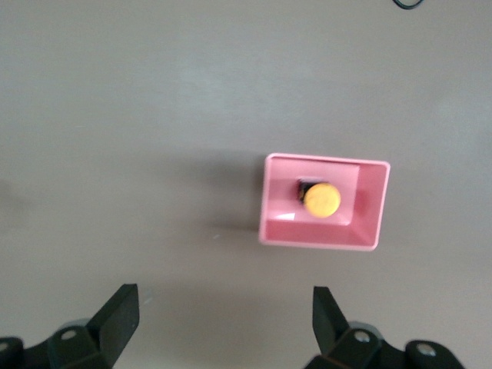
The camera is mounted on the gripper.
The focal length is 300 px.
How broad is the button at column 321, row 200, in inches? Answer in a sentence. Answer: A grasp on the button at column 321, row 200 requires a jaw opening of about 1.6 inches.
Distance between the button at column 321, row 200 and the box at column 369, row 210 please
(Unit: inches) Answer in a sentence. Answer: Measured point to point, the button at column 321, row 200 and the box at column 369, row 210 are 3.3 inches apart.
